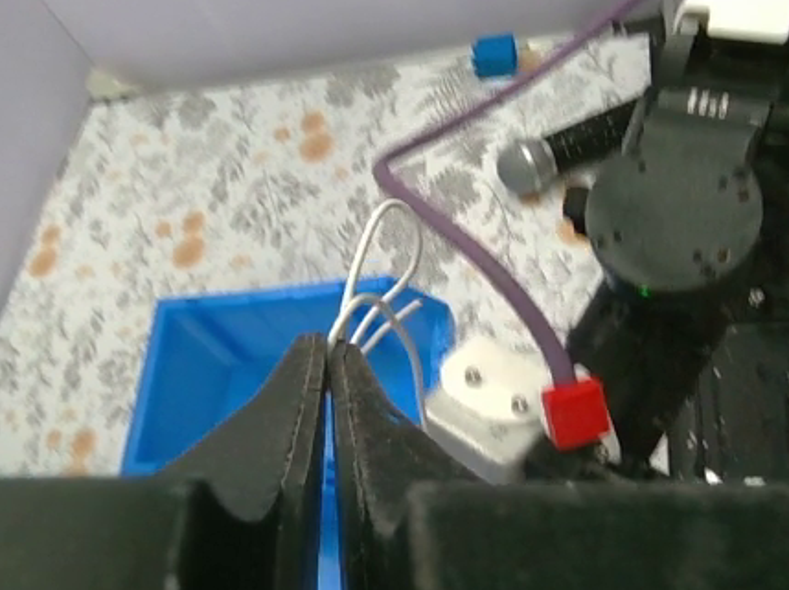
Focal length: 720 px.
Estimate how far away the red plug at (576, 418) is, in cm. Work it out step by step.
Actual size ≈ 2.0 cm
Edges: (568, 385), (584, 444)
Apparent size = sqrt((584 - 568)^2 + (444 - 385)^2) = 61 px
Depth = focal length * actual size / apparent size = 720 * 2.0 / 61 = 23.6 cm
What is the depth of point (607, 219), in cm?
25.6
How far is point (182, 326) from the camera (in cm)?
62.0
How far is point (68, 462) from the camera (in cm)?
69.7
